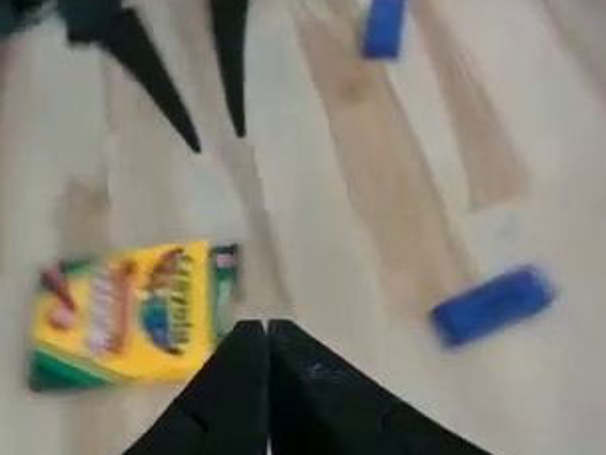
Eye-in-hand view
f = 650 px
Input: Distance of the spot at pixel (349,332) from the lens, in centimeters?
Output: It's about 31.3 centimeters away.
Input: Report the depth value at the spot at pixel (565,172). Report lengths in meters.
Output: The camera is 0.340 meters from the spot at pixel (565,172).
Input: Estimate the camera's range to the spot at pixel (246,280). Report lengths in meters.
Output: About 0.336 meters.
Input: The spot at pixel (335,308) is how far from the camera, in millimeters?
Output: Looks like 320 millimeters.
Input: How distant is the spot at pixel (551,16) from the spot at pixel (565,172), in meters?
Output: Approximately 0.107 meters.
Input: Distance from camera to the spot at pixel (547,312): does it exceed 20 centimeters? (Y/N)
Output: Y
